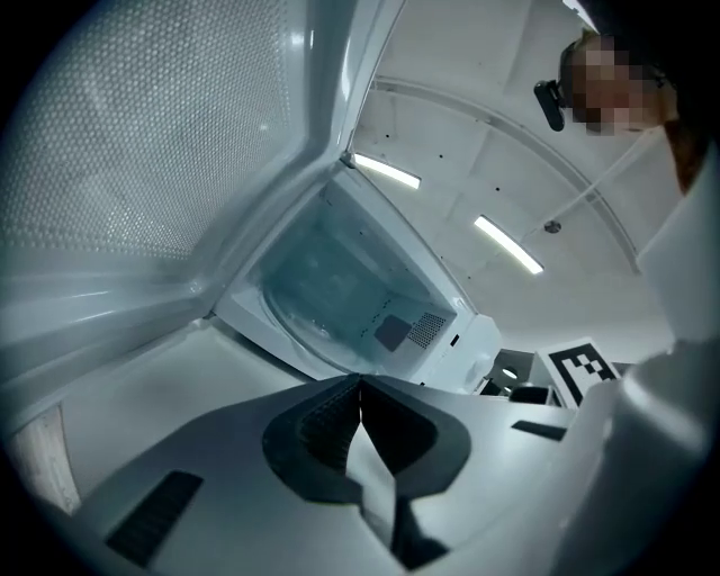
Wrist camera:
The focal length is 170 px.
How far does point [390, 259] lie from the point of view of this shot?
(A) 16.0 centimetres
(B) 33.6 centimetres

B

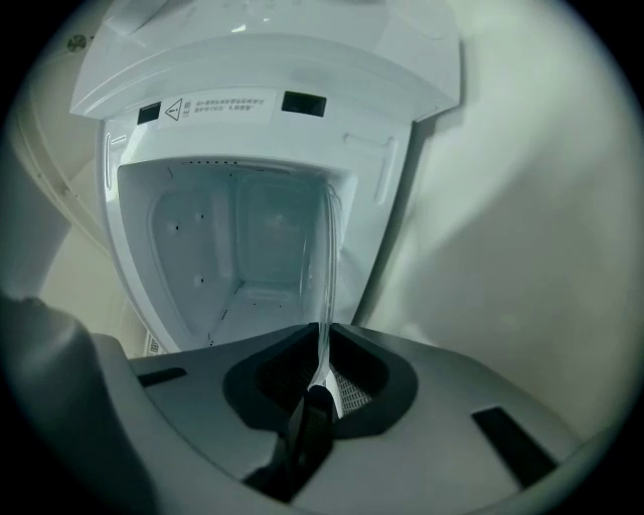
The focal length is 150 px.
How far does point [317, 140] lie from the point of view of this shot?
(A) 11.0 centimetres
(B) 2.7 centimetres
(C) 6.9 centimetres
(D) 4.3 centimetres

C

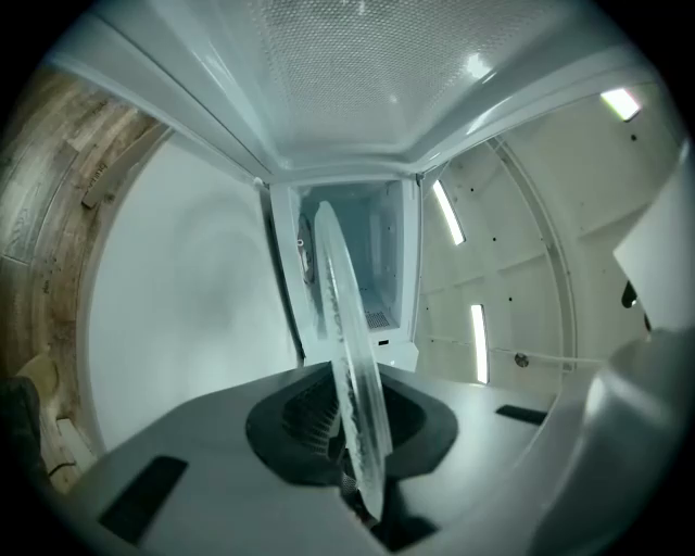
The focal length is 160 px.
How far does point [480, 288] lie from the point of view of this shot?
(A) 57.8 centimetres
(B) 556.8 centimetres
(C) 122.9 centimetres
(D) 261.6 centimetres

D

